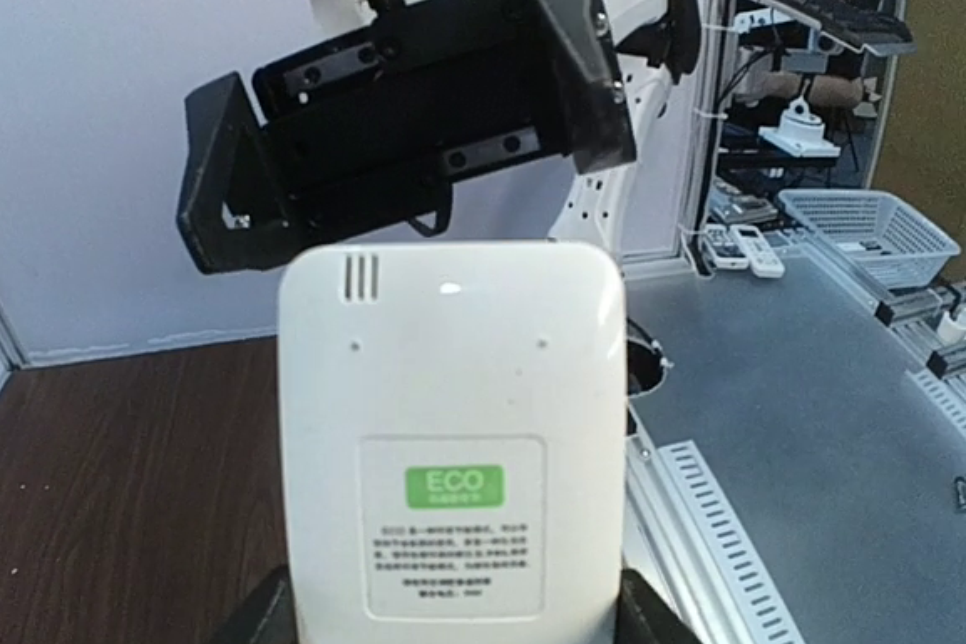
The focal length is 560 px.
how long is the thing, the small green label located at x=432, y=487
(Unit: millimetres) about 14 mm
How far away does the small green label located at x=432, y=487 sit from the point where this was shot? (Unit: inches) about 3.2 in
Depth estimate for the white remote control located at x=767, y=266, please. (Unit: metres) about 0.700 m
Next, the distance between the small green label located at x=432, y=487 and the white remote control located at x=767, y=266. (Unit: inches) about 30.2 in
